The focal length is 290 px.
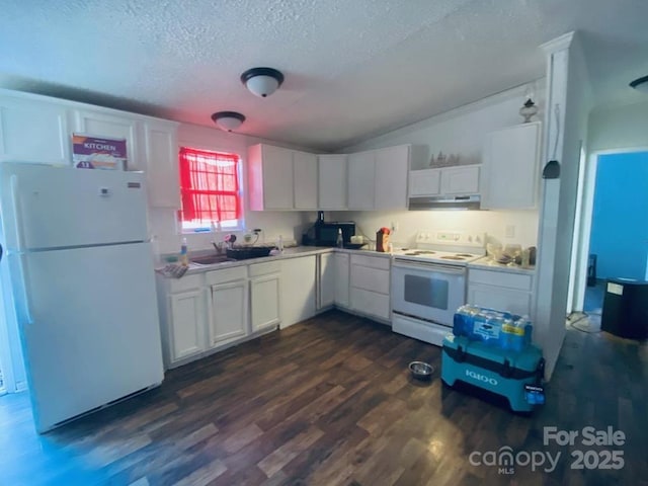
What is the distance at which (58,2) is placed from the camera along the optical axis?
146cm

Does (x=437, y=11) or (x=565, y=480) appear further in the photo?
(x=437, y=11)

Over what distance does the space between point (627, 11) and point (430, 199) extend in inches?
76.2

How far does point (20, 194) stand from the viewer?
1746 millimetres

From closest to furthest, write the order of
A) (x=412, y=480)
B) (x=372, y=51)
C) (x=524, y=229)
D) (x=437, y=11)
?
(x=412, y=480) < (x=437, y=11) < (x=372, y=51) < (x=524, y=229)

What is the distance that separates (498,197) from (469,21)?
149 centimetres

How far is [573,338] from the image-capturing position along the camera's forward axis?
3244 millimetres

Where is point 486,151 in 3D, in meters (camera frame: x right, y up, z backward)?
(1.57, 0.88, -2.81)

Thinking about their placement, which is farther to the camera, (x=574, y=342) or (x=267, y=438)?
(x=574, y=342)

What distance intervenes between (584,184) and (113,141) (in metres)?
5.24

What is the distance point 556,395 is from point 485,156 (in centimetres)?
211

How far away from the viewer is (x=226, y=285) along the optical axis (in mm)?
2949

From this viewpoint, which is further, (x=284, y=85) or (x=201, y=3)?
(x=284, y=85)

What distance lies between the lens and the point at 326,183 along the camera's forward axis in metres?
4.16

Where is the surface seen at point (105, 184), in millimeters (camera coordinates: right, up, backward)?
(-1522, 406, -2035)

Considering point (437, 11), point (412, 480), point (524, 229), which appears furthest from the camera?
point (524, 229)

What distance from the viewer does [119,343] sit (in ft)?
7.09

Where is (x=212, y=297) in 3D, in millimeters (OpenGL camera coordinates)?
(-1092, -529, -2848)

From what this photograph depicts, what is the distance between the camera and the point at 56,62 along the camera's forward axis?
193 centimetres

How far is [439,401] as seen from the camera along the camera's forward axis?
2.19m

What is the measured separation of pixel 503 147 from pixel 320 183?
7.44 feet

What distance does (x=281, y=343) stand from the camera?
3168 millimetres

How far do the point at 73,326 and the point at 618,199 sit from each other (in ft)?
24.4
